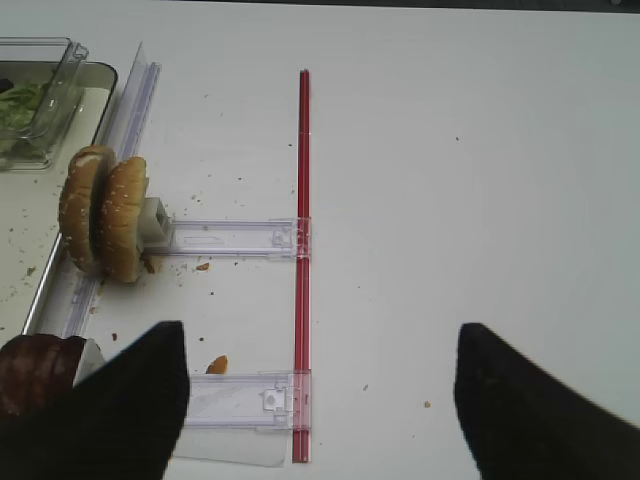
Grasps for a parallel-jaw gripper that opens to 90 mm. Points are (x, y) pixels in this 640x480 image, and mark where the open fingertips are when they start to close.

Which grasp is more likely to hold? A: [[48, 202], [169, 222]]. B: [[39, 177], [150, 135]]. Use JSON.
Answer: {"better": "A", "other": "misses"}

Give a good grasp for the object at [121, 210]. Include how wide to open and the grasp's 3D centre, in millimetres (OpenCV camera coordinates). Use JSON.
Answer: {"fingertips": [[49, 196], [177, 203]], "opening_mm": 88, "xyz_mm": [-146, -18, 343]}

